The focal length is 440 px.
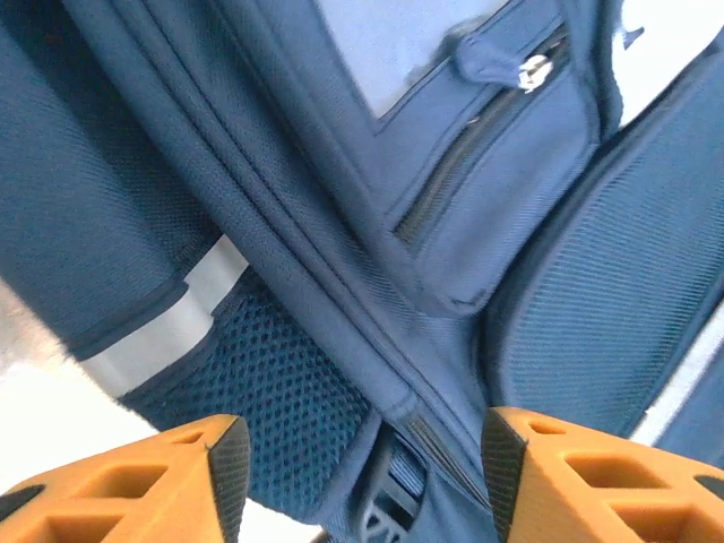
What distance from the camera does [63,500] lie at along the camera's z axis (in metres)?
0.06

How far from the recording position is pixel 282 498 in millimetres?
118

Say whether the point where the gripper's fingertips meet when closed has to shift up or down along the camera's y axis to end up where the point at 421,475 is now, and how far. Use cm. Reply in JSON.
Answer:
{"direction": "down", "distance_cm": 3.5}

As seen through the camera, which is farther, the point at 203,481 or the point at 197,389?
the point at 197,389

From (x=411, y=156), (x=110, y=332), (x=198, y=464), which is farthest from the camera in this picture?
(x=411, y=156)

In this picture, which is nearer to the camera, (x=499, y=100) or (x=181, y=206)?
(x=181, y=206)

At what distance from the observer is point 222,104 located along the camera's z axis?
0.326ft

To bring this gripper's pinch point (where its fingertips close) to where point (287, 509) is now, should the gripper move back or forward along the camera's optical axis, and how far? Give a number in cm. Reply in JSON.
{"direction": "forward", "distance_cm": 2.6}

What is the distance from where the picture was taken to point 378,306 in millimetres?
128

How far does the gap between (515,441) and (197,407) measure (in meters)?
0.07

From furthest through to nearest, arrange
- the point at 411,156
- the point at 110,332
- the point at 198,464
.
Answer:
1. the point at 411,156
2. the point at 110,332
3. the point at 198,464

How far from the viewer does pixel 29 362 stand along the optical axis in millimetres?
114

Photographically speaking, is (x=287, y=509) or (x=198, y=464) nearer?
(x=198, y=464)

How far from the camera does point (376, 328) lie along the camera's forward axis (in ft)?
0.42

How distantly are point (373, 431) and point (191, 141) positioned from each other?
96 millimetres

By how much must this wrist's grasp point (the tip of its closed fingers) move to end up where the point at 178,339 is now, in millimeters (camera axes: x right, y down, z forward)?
(-43, -19, 9)

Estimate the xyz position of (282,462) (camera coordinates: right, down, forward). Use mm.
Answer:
(-20, 51, 119)

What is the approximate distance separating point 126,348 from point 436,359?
0.09 m

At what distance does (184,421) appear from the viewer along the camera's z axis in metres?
0.11

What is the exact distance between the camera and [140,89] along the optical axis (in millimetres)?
94

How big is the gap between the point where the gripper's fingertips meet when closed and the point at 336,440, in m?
0.04

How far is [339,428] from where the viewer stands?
13.0cm

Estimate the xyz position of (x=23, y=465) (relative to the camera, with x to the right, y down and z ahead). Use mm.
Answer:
(-87, 51, 115)

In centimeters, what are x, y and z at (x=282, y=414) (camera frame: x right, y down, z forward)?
(-2.0, 3.9, 12.0)

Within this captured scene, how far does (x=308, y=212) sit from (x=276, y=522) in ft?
0.38

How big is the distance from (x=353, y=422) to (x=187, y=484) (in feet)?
0.24

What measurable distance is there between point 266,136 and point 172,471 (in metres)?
0.07
